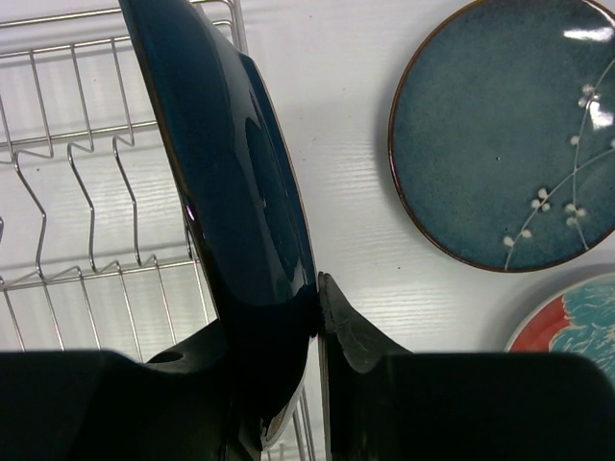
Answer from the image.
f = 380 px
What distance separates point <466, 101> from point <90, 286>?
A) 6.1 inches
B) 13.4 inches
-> B
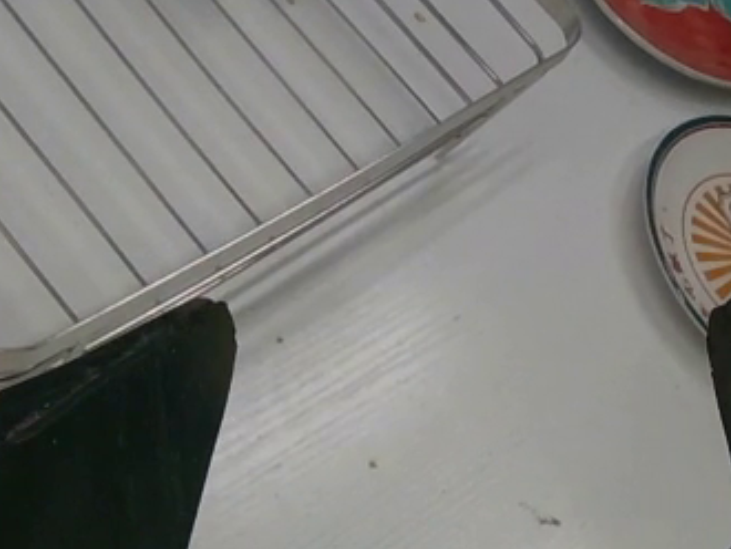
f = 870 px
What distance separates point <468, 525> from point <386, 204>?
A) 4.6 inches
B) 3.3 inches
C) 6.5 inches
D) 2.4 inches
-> C
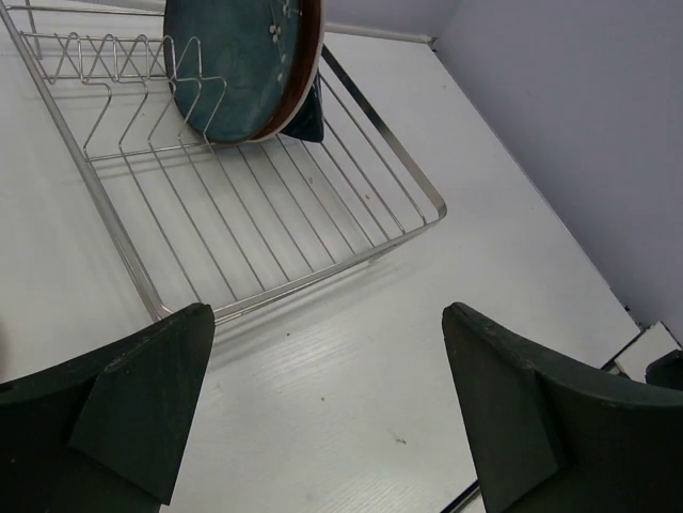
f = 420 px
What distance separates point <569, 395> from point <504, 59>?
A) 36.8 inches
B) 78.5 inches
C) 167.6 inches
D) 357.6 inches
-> A
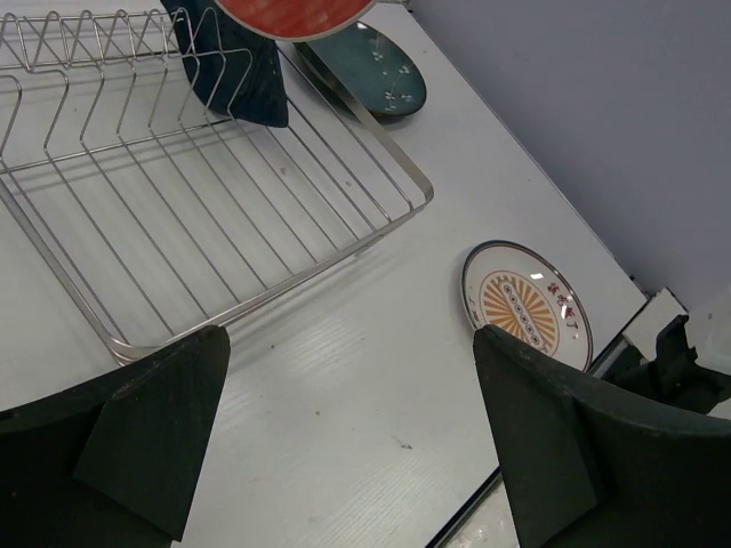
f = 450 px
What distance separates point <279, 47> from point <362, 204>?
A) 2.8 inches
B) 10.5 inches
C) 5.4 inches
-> B
